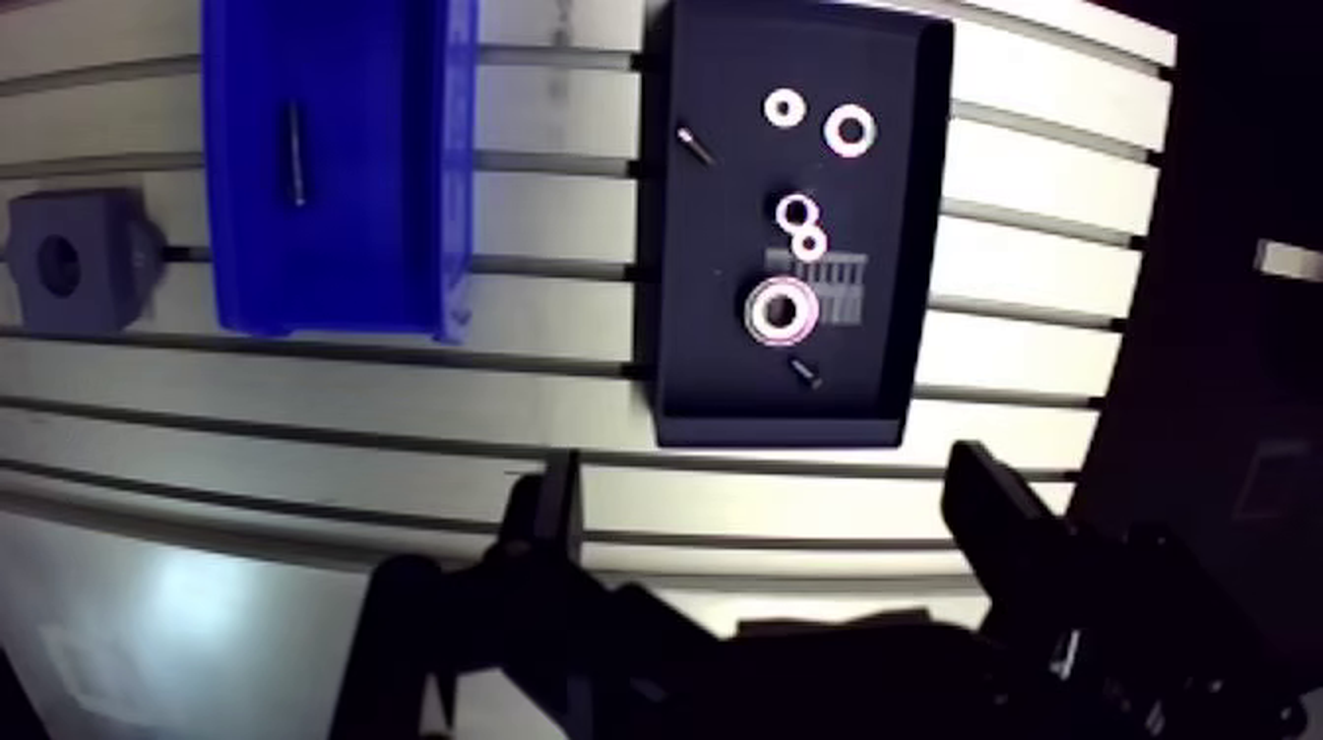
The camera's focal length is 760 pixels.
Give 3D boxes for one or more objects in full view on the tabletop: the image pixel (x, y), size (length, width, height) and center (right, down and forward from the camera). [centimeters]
1. gray plastic block: [81, 262], [10.5, 7.7, 2.6], [-31.2, -6.2, 31.7] cm

